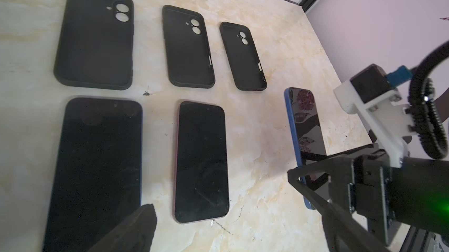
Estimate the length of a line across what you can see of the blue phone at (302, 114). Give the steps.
Real span ~ 8.4 cm
Opposite edges: (297, 88), (310, 152)
Span in pixels = sqrt((310 - 297)**2 + (152 - 88)**2) = 65 px
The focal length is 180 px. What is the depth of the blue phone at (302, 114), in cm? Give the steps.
Depth = focal length * real span / span in pixels = 180 * 8.4 / 65 = 23.3 cm
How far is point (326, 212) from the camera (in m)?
0.090
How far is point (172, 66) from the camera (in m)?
0.272
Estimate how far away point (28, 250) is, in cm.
14.4
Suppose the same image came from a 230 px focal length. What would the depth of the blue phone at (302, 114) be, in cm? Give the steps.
Depth = focal length * real span / span in pixels = 230 * 8.4 / 65 = 29.7 cm
